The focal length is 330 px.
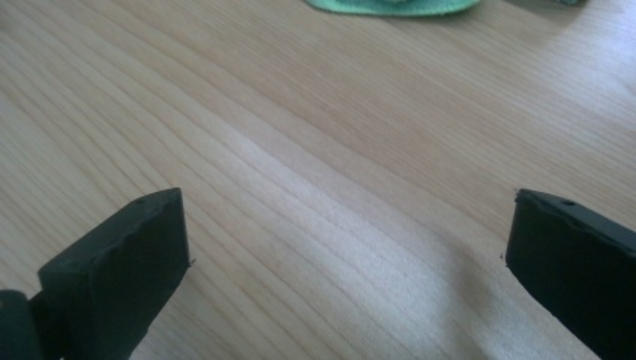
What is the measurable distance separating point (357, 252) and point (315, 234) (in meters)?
0.016

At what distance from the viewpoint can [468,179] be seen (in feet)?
0.411

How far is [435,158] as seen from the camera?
0.130 m

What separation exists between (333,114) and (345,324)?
84 mm

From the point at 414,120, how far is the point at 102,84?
0.483ft

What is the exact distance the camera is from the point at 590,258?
0.209ft

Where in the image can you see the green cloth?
(393, 5)

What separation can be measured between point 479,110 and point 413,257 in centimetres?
7.3

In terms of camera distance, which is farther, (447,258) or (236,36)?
(236,36)

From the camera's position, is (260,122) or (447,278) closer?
(447,278)

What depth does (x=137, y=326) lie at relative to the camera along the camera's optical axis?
6.5 centimetres

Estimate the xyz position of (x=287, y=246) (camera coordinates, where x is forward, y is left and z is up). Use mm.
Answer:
(116, 11, -24)

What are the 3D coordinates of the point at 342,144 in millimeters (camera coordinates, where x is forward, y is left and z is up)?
(135, -10, 14)

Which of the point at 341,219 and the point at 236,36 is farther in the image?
the point at 236,36

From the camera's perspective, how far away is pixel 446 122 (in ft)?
0.452

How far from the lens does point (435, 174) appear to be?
0.127 metres

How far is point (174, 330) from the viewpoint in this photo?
0.346 ft

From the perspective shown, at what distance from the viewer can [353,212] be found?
0.398ft
